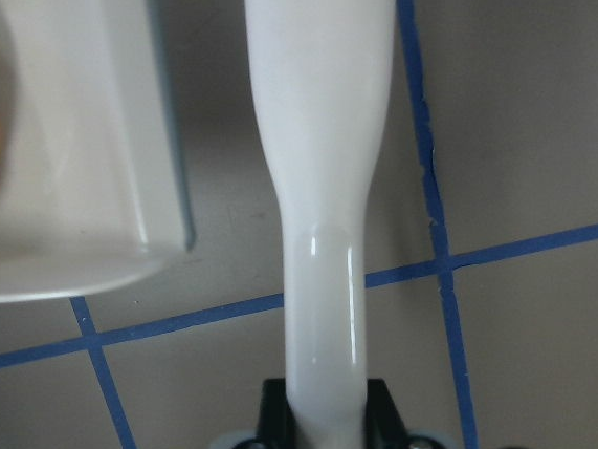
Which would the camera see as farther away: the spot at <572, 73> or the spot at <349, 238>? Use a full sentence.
As for the spot at <572, 73> and the spot at <349, 238>, the farther away is the spot at <572, 73>.
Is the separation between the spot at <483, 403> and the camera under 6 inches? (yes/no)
No
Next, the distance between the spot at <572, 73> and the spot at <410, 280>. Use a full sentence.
From the spot at <572, 73> to the spot at <410, 280> it is 6.2 inches.
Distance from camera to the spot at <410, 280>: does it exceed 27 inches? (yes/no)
No
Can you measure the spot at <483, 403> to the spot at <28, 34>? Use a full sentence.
Going straight from the spot at <483, 403> to the spot at <28, 34> covers 14.7 inches.
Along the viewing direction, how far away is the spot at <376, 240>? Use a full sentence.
The estimated depth of the spot at <376, 240> from the camera is 12.3 inches.
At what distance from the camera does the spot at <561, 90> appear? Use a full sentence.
From where the picture was taken, the spot at <561, 90> is about 11.5 inches away.
